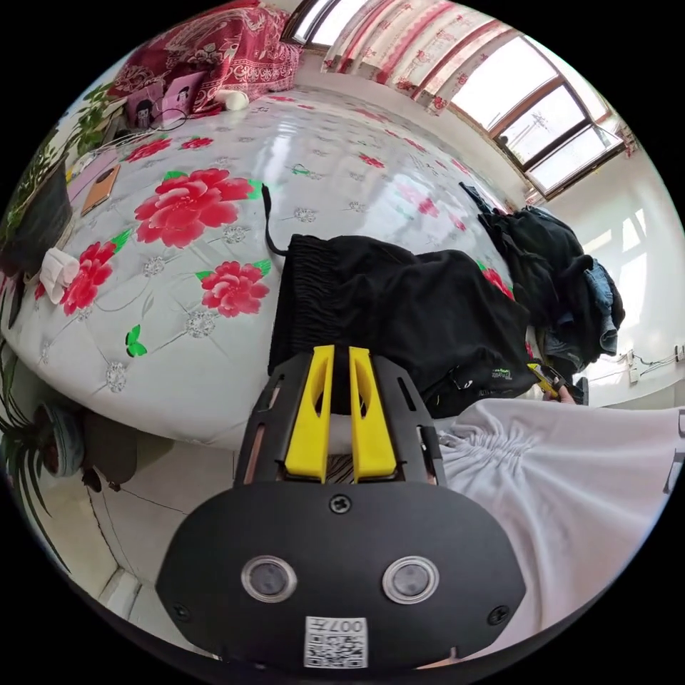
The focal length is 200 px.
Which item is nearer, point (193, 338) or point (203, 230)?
point (193, 338)

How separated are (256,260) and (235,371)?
18.2 cm

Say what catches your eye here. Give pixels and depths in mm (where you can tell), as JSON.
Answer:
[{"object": "drawstring", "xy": [267, 221], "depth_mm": 311}, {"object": "black shorts", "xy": [407, 307]}, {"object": "red quilt", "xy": [214, 50]}, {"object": "phone", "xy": [100, 190]}]

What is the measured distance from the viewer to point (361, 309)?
0.282m

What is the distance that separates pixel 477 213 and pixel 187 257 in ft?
4.326

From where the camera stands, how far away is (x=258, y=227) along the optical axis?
0.992 ft

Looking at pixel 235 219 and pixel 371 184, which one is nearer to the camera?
pixel 235 219

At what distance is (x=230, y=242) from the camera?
276mm

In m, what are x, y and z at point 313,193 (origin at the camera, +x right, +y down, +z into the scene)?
(-0.075, -0.365, 0.379)

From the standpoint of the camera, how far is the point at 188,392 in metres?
0.200

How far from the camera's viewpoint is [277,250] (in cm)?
29.7

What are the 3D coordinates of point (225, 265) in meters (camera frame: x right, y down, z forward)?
(-0.189, -0.132, 0.264)

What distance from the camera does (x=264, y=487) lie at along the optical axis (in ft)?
0.162

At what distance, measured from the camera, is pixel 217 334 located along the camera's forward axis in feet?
0.759

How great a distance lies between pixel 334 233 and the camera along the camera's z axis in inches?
14.27

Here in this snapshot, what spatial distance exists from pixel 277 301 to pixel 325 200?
294 mm

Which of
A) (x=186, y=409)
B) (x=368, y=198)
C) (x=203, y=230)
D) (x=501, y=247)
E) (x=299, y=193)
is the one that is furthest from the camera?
(x=501, y=247)

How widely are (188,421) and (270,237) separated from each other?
0.313 m
